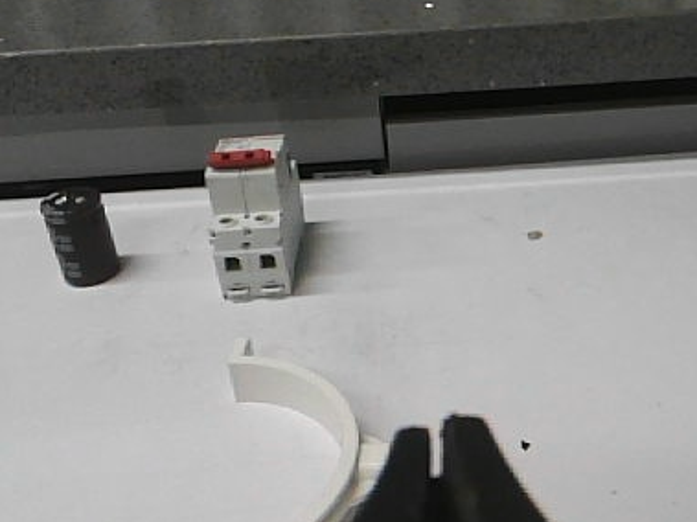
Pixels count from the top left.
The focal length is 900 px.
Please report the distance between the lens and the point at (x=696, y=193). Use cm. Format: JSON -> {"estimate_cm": 52.2}
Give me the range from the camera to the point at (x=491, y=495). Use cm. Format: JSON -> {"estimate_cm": 9.2}
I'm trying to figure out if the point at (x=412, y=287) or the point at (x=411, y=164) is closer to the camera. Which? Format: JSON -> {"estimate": "point at (x=412, y=287)"}
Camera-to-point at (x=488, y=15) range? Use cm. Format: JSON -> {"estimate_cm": 53.1}
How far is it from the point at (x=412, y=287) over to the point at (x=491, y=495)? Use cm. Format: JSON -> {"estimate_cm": 37.9}
